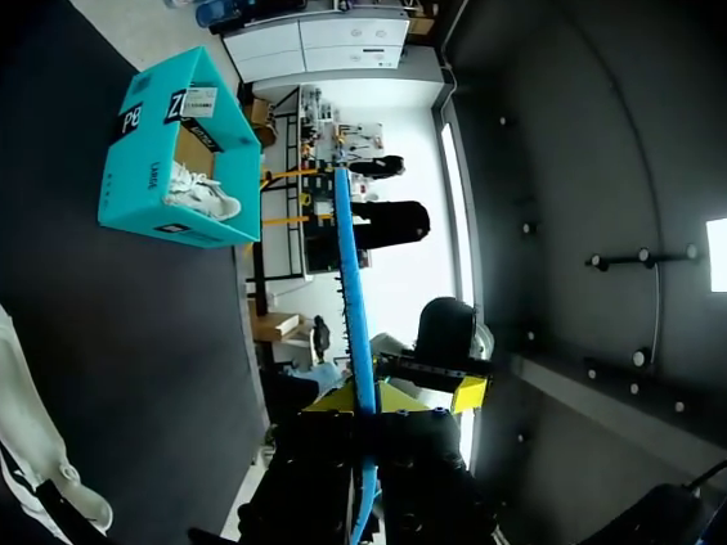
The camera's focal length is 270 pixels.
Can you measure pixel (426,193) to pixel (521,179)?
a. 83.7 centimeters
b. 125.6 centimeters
b
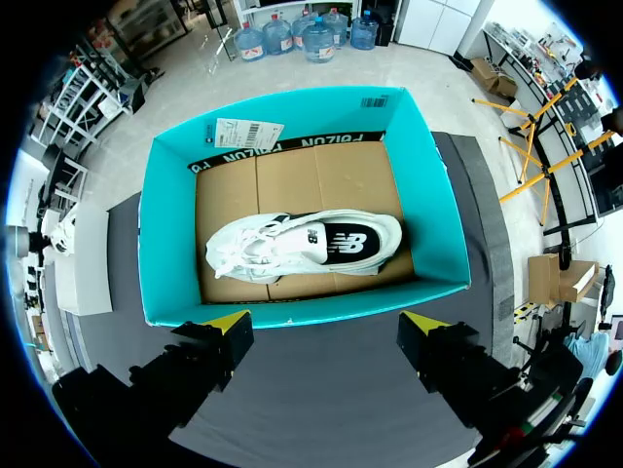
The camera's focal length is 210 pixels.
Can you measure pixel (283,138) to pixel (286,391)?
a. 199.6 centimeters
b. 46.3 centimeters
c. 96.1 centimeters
b
